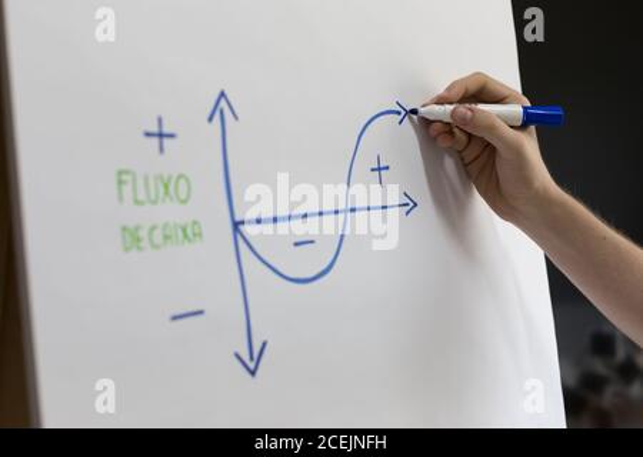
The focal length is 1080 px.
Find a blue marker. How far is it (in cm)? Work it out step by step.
Position in the image: (500, 112)
Opposite edges: (409, 110), (563, 116)
Size in the image = √((563 - 409)² + (116 - 110)²) = 154 px
Real size ≈ 13.7 cm
Distance = focal length · real size / size in the image = 1080 · 13.7 / 154 = 96.1 cm
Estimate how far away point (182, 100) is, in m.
0.742
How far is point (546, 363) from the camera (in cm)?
103.4
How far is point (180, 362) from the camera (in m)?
0.727
